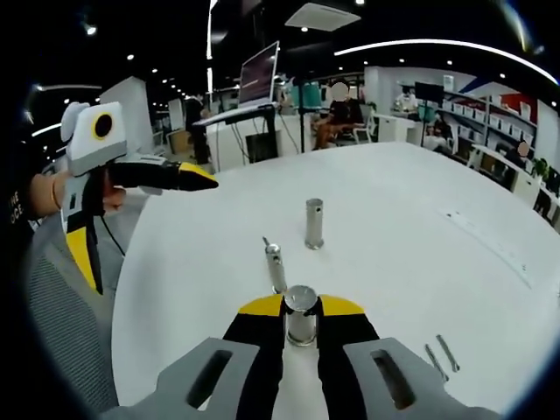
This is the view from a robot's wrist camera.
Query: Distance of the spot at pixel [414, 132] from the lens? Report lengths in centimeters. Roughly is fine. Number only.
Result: 291
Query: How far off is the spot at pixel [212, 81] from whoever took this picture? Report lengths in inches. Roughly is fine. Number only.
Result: 143
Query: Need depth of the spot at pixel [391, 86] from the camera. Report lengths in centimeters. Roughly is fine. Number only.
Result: 385
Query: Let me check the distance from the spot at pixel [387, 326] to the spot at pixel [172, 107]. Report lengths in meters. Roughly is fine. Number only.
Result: 5.47
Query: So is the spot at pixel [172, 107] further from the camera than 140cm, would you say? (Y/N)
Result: Y
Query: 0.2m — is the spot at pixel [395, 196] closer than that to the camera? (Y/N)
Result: N
